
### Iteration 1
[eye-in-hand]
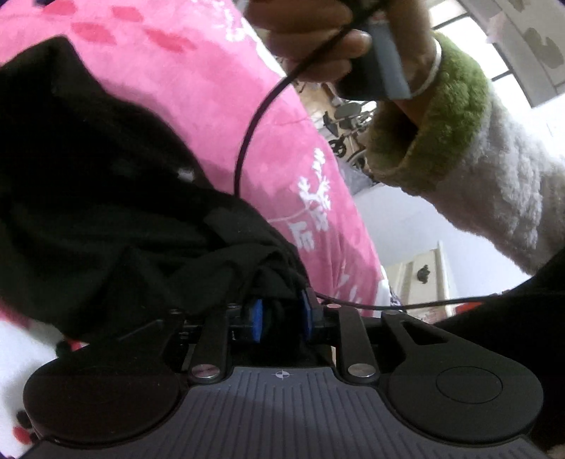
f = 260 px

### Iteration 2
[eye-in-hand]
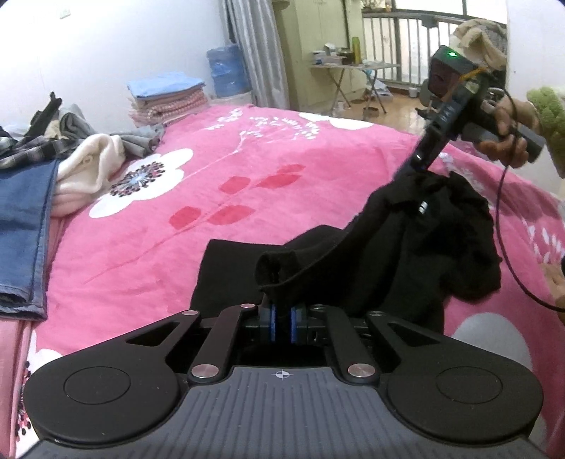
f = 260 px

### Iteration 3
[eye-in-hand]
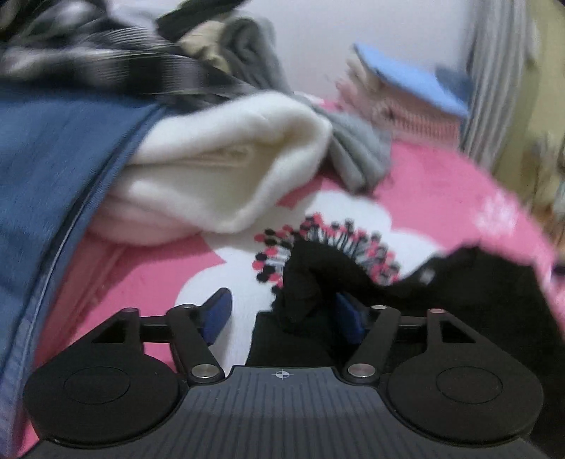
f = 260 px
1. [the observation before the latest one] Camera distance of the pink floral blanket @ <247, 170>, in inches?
About 16.3 inches
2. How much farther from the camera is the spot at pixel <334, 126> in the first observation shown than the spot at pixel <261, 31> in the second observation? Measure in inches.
20.5 inches
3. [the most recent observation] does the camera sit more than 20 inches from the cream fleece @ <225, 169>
Nope
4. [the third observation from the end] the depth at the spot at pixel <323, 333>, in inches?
About 3.9 inches
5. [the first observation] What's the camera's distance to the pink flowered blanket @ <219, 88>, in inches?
About 10.2 inches
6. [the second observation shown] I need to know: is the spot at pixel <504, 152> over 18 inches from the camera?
Nope
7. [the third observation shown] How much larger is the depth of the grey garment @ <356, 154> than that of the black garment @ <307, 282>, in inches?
About 5.1 inches
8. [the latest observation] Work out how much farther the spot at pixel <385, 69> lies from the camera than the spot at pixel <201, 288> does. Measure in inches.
About 8.9 inches
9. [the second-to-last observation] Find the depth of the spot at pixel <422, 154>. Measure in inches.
About 9.6 inches
